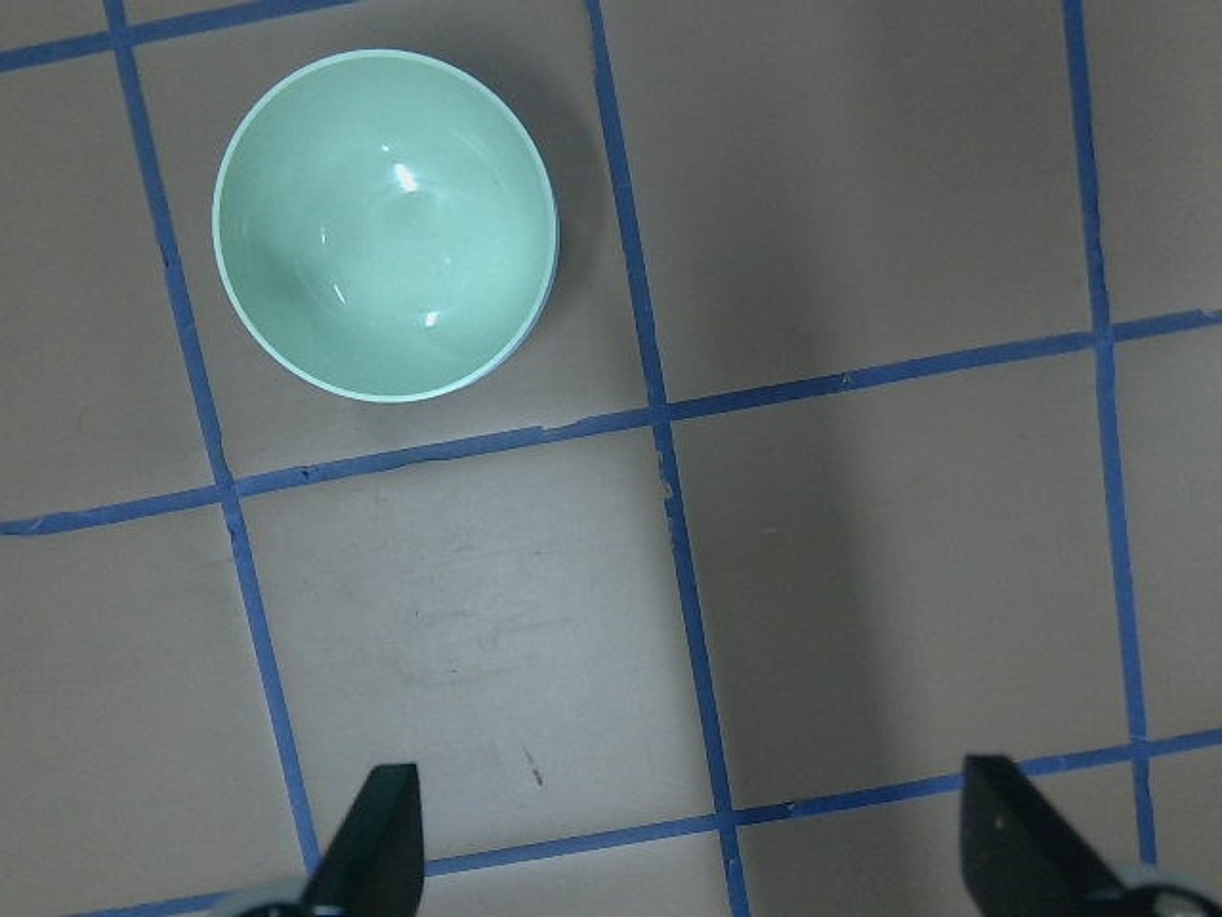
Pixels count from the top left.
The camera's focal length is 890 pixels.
Would a ruler show the green bowl as wider than 7 centimetres?
Yes.
Let me know the depth of the green bowl. Measure in cm. Roughly is fine.
46 centimetres.
